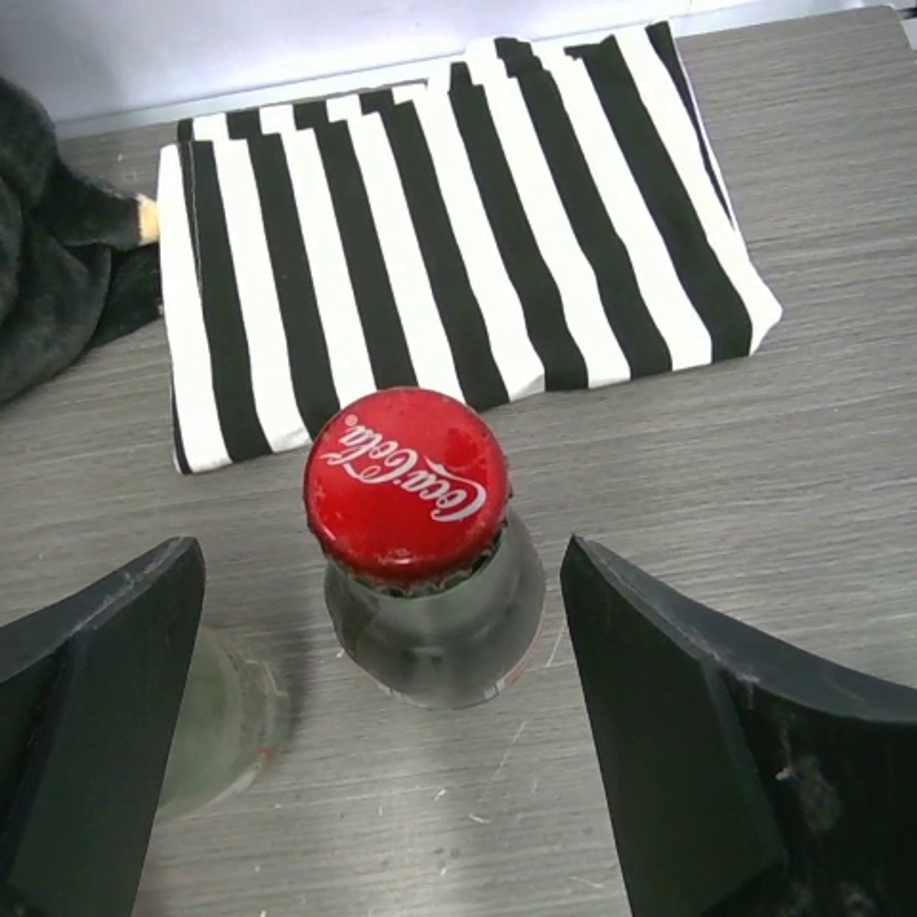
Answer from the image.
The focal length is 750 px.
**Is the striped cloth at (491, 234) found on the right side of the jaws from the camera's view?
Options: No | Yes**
Yes

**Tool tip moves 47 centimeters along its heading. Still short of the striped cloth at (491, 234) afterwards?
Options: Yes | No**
No

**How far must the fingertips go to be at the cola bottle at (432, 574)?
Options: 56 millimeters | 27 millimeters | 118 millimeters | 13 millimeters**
56 millimeters

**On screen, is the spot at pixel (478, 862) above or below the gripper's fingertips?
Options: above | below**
below

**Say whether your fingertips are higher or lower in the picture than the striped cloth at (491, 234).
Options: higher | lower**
lower

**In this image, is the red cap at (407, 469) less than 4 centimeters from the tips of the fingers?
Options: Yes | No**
No

